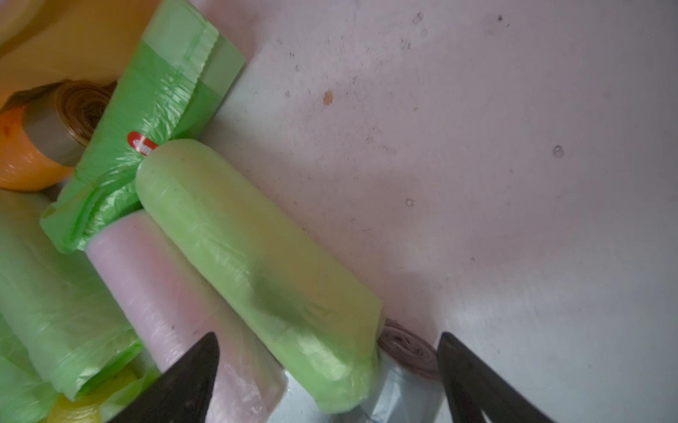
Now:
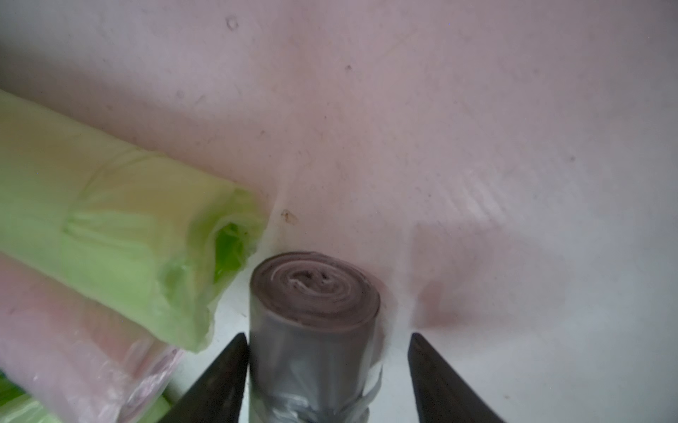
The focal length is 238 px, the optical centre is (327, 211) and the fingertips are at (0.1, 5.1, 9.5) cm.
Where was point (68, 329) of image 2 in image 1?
[233, 361]
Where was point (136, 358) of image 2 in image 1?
[272, 398]
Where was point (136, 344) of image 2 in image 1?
[274, 388]
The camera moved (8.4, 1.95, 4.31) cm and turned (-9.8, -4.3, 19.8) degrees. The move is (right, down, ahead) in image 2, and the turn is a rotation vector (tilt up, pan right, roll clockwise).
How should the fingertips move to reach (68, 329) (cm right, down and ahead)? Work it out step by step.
Match in image 1: (233, 361)
Lens distortion: small
With the camera's turn undone = (233, 361) rotated by (9.8, 4.3, -19.8) degrees = (304, 325)
Shift in x = 304 - 68 = 236 px
Pixels from centre = 304 - 327 = -23 px
Depth = (focal length * move right - pixels from centre * move ahead) / shift = (238 * 8.4 - (-23) * 4.31) / 236 = (1999.2 - (-99.13)) / 236 = 2098.33 / 236 = 8.9 cm
Right of the camera ~ -9.7 cm
Down from the camera ~ 4.1 cm
From the fingertips = (right, down, depth) - fingertips = (-9.7, 4.1, 8.9) - (0.1, 5.1, 9.5) = (-9.8, -1.0, -0.6) cm
Is that point where the fingertips would close? no
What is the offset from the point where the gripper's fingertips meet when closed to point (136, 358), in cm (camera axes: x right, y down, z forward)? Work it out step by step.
Match in image 1: (272, 398)
Lens distortion: small
With the camera's turn undone = (272, 398) rotated by (9.8, 4.3, -19.8) degrees = (347, 343)
Shift in x = 347 - 136 = 211 px
Pixels from centre = 347 - 327 = 20 px
Depth = (focal length * move right - pixels from centre * move ahead) / shift = (238 * 8.4 - 20 * 4.31) / 211 = (1999.2 - 86.2) / 211 = 1913 / 211 = 9.1 cm
Right of the camera ~ -7.3 cm
Down from the camera ~ 5.3 cm
From the fingertips = (right, down, depth) - fingertips = (-7.3, 5.3, 9.1) - (0.1, 5.1, 9.5) = (-7.4, 0.2, -0.4) cm
Is that point where the fingertips would close? no
